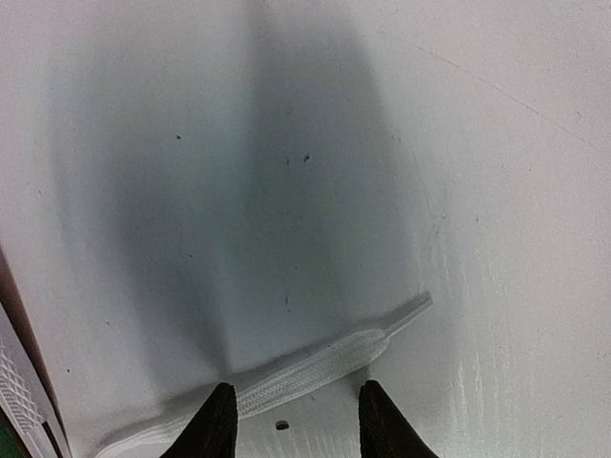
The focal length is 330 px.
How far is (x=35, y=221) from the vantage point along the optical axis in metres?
0.109

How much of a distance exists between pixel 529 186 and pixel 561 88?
4.0cm

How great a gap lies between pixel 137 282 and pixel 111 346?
1.24 inches

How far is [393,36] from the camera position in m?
0.088

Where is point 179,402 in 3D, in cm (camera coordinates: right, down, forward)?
(-4.3, 6.3, 10.4)

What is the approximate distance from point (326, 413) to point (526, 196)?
0.311 feet

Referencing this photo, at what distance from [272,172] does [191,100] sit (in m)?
0.037

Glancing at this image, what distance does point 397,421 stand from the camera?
6.8cm

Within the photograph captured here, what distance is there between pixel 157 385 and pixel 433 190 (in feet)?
0.380

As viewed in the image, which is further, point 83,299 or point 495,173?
point 83,299

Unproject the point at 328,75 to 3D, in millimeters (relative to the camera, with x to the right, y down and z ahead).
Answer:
(9, -46, 91)

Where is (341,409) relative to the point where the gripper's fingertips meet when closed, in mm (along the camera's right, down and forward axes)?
(12, 8, 2)

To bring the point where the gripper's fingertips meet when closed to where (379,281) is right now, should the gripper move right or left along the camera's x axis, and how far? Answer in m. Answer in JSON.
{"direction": "right", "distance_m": 0.021}

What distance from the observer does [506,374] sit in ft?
0.290

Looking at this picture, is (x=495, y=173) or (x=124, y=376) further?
(x=124, y=376)

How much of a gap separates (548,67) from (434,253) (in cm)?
7.8

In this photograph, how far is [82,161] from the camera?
10.4 centimetres

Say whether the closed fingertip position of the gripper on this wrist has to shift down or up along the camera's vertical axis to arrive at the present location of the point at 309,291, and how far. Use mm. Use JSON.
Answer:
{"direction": "up", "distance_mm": 33}

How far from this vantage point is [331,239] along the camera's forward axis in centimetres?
9.4

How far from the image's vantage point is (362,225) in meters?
0.092

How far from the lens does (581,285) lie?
0.083 meters

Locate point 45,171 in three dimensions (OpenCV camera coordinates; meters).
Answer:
(-0.105, -0.024, 0.107)

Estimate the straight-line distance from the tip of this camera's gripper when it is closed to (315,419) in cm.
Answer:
1.3

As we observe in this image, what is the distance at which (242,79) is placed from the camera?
0.094m
